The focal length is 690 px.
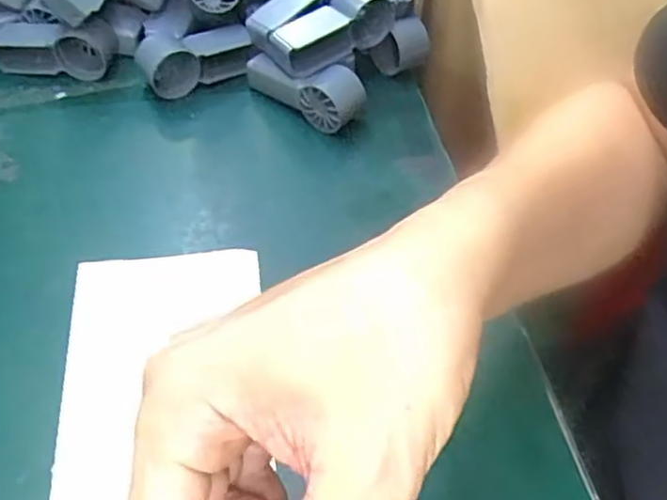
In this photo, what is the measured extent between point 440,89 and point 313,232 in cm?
22.0

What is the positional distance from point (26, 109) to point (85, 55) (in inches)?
2.59

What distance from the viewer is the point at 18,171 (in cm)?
46.4

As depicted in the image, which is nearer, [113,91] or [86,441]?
[86,441]

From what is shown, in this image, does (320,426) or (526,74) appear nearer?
(320,426)

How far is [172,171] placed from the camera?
464 mm

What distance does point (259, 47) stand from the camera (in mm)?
513

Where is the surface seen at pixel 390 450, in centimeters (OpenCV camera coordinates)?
(1.4, 5.1, 17.6)

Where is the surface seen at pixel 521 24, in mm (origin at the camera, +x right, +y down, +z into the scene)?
(132, -159, 481)

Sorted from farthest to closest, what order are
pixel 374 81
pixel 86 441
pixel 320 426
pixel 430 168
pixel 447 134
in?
1. pixel 447 134
2. pixel 374 81
3. pixel 430 168
4. pixel 86 441
5. pixel 320 426

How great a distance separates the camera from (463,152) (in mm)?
629

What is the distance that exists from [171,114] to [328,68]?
0.122m

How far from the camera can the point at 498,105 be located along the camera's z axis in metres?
0.497

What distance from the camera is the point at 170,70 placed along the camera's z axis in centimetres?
51.1

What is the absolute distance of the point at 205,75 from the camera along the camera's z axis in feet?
1.700

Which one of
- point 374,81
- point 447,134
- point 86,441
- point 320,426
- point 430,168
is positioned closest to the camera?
point 320,426

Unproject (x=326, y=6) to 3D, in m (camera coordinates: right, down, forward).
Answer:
(-0.005, -0.179, 0.499)

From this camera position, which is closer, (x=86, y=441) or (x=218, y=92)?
(x=86, y=441)

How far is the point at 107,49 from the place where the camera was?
0.526 metres

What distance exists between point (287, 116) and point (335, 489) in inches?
14.61

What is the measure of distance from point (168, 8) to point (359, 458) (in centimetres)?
45.5

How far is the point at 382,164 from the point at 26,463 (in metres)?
0.287

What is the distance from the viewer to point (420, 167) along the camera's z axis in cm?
48.1
